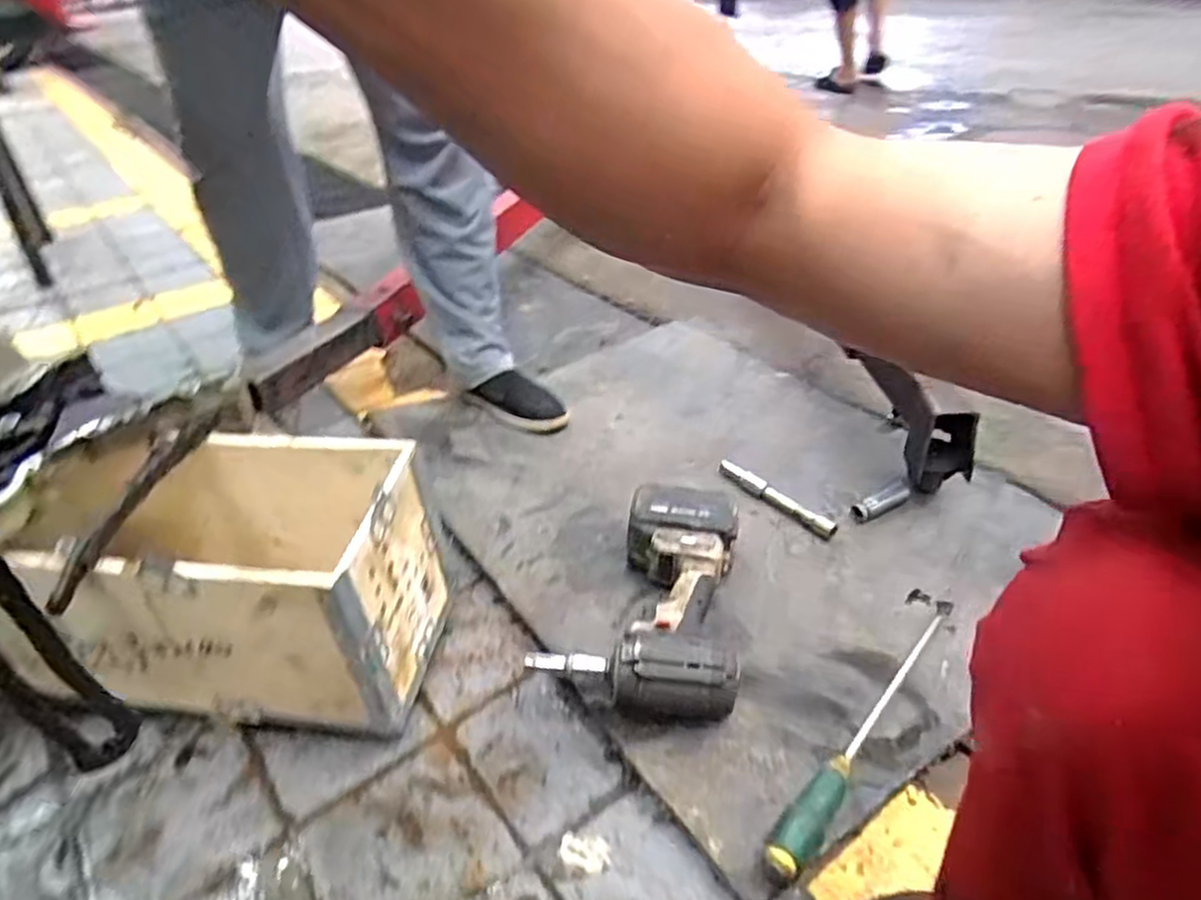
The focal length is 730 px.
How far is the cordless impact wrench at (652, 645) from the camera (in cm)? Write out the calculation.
Edges: (646, 483), (646, 717)
Real span parallel to the image plane ≈ 24.8 cm
Span in the image = 717 − 483 = 234 px
Depth = focal length × real span ÷ span in the image = 730 × 24.8 ÷ 234 = 77.4 cm
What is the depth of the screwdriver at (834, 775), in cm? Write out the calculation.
Edges: (941, 602), (772, 879)
Real span parallel to the image plane ≈ 30.2 cm
Span in the image = √((941 − 772)² + (879 − 602)²) = 324 px
Depth = focal length × real span ÷ span in the image = 730 × 30.2 ÷ 324 = 68.0 cm
